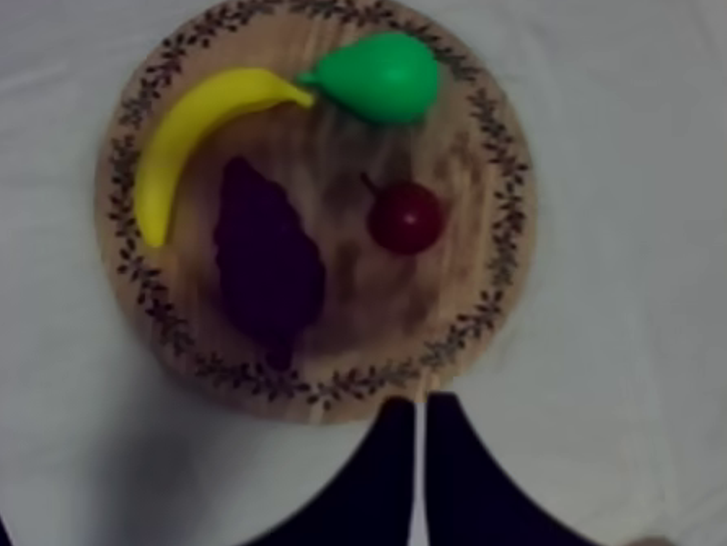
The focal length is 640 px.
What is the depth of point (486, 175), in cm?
44.7
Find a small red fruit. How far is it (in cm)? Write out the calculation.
Pixel: (406, 217)
Opposite edges: (373, 202), (439, 235)
Size in the image = √((439 - 373)² + (235 - 202)²) = 74 px
Real size ≈ 4.8 cm
Depth = focal length · real size / size in the image = 640 · 4.8 / 74 = 41.5 cm
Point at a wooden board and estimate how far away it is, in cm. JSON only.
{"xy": [496, 155], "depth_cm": 45.0}
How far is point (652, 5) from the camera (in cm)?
49.3
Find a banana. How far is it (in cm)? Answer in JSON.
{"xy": [198, 129], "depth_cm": 37.3}
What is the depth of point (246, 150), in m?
0.40
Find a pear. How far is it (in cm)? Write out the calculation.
Pixel: (375, 79)
Opposite edges: (353, 113), (400, 32)
Size in the image = √((400 - 353)² + (113 - 32)²) = 94 px
Real size ≈ 6.0 cm
Depth = focal length · real size / size in the image = 640 · 6.0 / 94 = 40.9 cm
